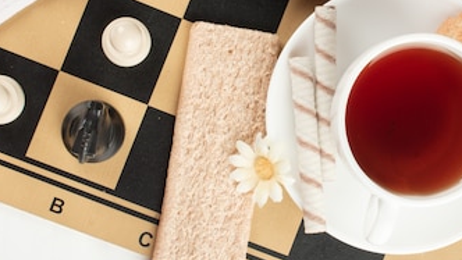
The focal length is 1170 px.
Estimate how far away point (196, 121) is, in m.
0.650
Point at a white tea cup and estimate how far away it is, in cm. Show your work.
Position in the image: (415, 125)
Edges: (370, 242), (448, 39)
Size in pixels = √((448 - 370)² + (242 - 39)²) = 217 px
Actual size ≈ 10.9 cm
Distance = focal length × actual size / size in pixels = 1170 × 10.9 / 217 = 58.8 cm
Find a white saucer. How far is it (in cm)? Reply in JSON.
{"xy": [347, 192], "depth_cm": 62.0}
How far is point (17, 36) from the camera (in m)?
0.653
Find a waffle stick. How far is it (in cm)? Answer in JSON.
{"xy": [205, 175], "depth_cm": 65.1}
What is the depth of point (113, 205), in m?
0.655
